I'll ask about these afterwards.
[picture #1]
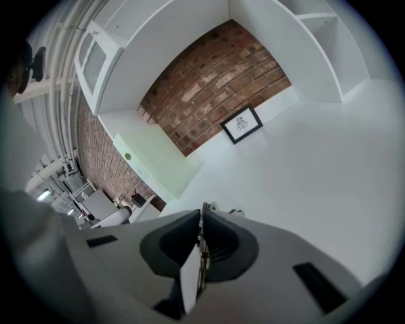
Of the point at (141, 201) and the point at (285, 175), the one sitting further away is the point at (141, 201).
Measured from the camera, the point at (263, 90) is 35cm away.
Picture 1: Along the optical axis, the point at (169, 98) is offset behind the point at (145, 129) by 10cm.
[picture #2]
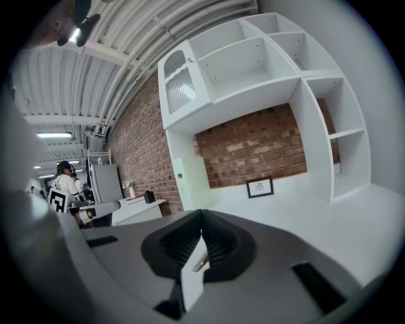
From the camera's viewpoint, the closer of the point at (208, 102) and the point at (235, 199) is the point at (208, 102).
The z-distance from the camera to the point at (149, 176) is 115cm.
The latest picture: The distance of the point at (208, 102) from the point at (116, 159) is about 273cm.
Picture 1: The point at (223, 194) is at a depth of 21cm.
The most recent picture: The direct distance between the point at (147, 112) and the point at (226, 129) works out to 111cm.
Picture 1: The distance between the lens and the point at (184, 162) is 48cm.
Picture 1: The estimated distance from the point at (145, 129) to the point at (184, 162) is 24cm.
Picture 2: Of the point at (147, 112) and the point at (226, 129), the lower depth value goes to the point at (226, 129).
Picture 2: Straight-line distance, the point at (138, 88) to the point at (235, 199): 219cm.
